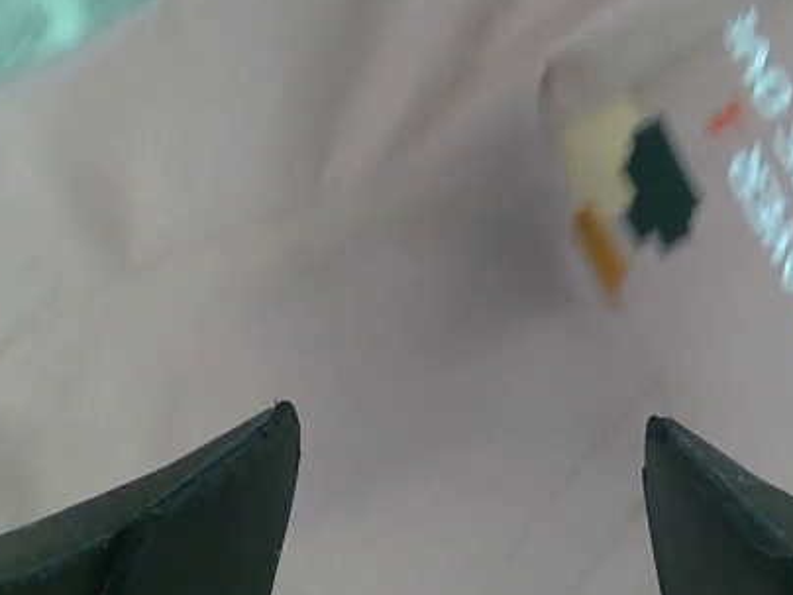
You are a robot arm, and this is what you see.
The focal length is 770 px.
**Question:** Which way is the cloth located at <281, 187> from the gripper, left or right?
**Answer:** My answer: left.

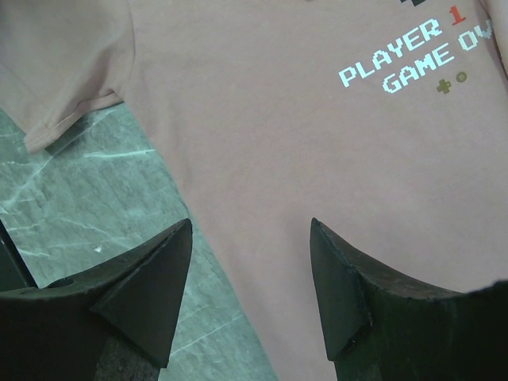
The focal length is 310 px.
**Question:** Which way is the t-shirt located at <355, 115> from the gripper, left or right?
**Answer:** My answer: right.

